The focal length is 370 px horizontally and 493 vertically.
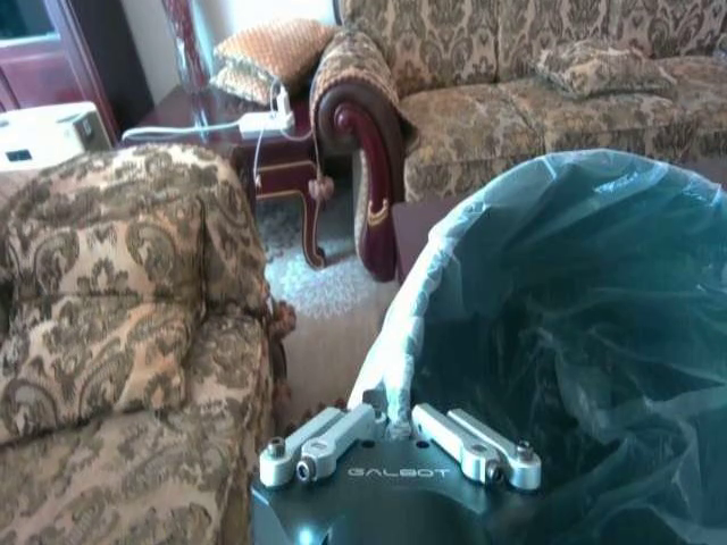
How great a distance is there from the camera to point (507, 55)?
1.796m

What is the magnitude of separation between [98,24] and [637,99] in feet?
7.809

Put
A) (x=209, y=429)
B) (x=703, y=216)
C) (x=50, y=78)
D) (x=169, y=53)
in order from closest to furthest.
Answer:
(x=703, y=216) → (x=209, y=429) → (x=50, y=78) → (x=169, y=53)

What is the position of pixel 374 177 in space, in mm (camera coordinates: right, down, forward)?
(23, -279, 1422)

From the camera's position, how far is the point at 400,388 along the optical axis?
0.174 meters

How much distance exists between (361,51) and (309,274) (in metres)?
0.747

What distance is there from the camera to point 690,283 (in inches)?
8.98

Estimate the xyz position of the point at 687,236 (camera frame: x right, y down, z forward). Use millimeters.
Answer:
(193, -17, 220)

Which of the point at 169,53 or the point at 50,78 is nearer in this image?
the point at 50,78

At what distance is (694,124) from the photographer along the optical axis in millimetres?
1377

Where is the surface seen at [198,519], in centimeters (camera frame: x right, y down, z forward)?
(-27.2, 29.5, 58.4)

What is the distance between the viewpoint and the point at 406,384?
0.173 meters

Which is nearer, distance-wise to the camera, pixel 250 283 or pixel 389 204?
pixel 250 283

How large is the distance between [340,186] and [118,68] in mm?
1266

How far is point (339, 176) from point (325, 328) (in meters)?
0.477

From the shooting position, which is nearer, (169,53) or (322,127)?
(322,127)

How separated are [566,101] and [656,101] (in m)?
0.323

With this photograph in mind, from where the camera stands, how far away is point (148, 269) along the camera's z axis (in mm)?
805

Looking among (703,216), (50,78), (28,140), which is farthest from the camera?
(50,78)

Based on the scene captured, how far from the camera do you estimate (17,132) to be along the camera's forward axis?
4.845 feet

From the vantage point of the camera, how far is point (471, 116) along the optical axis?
1506 millimetres

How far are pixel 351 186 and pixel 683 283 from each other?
54.00 inches

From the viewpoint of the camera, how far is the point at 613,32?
5.839ft
